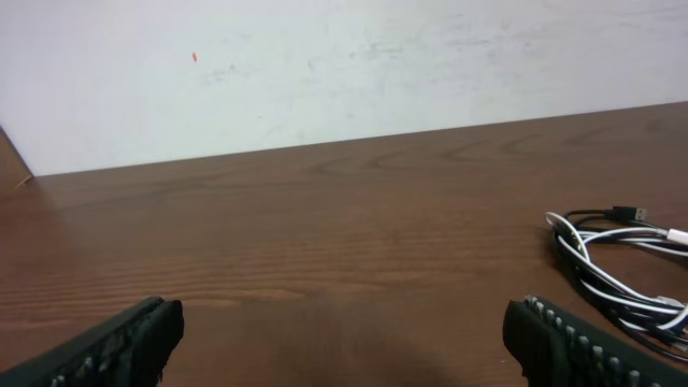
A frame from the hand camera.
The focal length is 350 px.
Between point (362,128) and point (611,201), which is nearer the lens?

Point (611,201).

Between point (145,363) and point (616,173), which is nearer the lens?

Point (145,363).

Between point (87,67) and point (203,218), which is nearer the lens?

Point (203,218).

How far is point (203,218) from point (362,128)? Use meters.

Around 0.303 m.

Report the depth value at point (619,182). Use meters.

Around 0.424 m.

